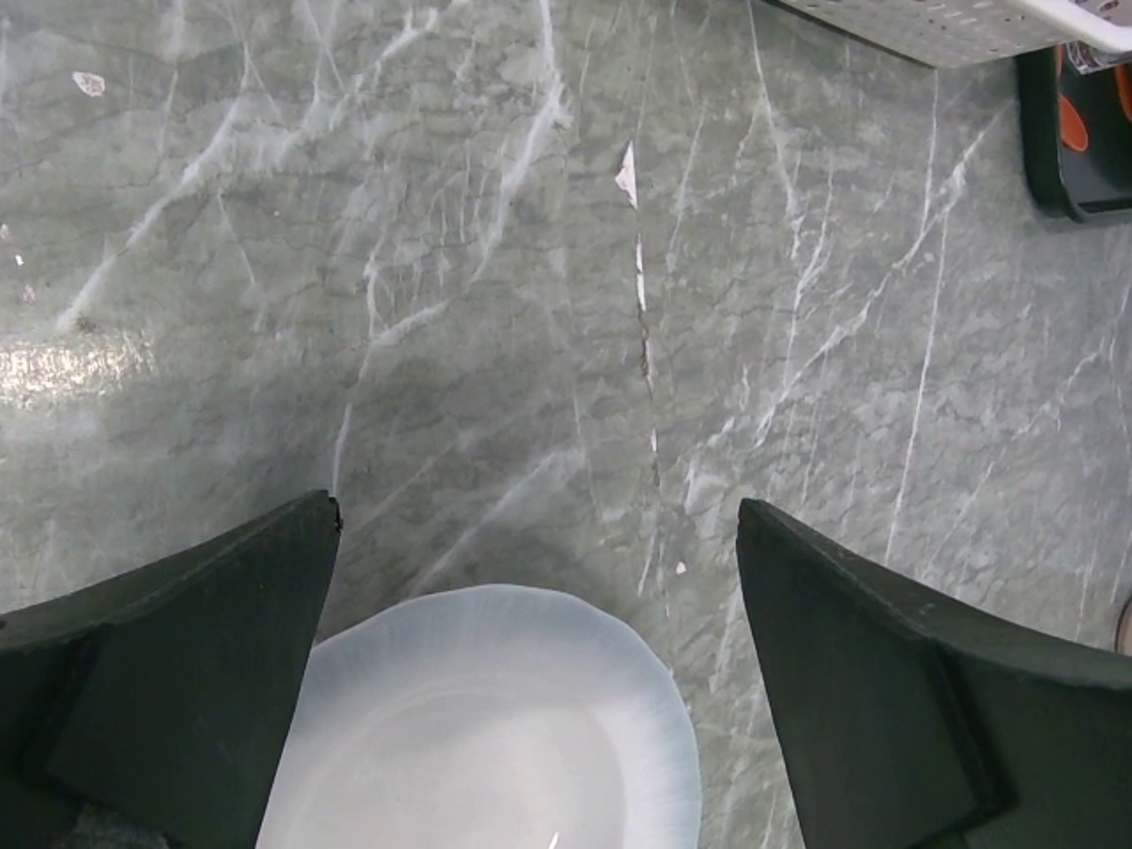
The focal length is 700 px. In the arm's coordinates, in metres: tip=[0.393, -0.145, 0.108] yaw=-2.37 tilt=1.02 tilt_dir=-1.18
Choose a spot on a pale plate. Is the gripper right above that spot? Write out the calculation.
Pale plate: pixel (478, 726)
Spot straight below the gripper: (400, 489)
Offset right in the image: about 0.031 m
Offset up in the image: about -0.084 m
Image right, in the arm's axes = (cos(yaw), sin(yaw)) = (cos(-2.37), sin(-2.37)) = (-0.717, -0.697)
Image up, in the arm's axes = (-sin(yaw), cos(yaw)) = (0.697, -0.717)
Move = offset right * image right + offset up * image up = 0.031 * (-0.717, -0.697) + (-0.084) * (0.697, -0.717) = (-0.081, 0.039) m
Target = tip + move = (0.393, -0.145) + (-0.081, 0.039) = (0.312, -0.106) m
Distance to move = sqrt((-0.081)^2 + 0.039^2) = 0.090 m
Lined up (within 0.02 m)? 0.090 >= 0.02, so no
